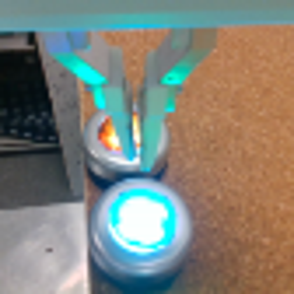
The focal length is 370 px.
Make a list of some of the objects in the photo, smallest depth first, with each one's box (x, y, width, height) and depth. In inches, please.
- round silver push light: [91, 178, 101, 106], 9.1 in
- round silver push light: [84, 112, 84, 70], 10.7 in
- black keyboard: [0, 49, 60, 101], 73.1 in

